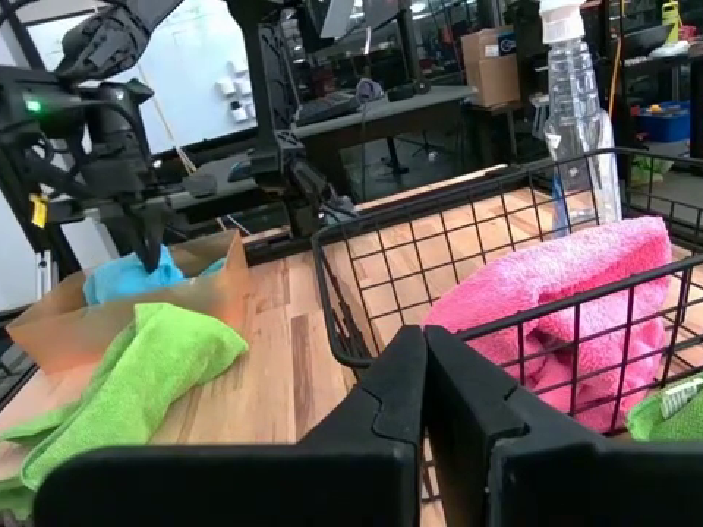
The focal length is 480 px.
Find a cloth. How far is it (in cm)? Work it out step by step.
Pixel: (117, 280)
Endpoints: (84, 286), (175, 264)
Size in the image = sqrt((175 - 84)^2 + (286 - 264)^2) = 94 px
Actual size ≈ 11.6 cm
Depth = focal length * actual size / size in the image = 480 * 11.6 / 94 = 59.2 cm
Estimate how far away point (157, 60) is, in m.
3.148
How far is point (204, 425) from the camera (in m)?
0.400
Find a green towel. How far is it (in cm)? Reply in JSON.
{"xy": [176, 349], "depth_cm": 42.0}
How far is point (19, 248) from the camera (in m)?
2.841
